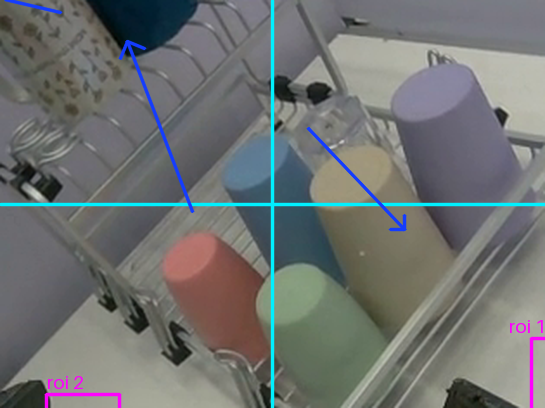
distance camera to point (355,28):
0.995 m
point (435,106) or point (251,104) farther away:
Point (251,104)
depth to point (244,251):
0.728 m
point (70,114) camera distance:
0.577 m
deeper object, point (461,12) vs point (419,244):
Point (461,12)
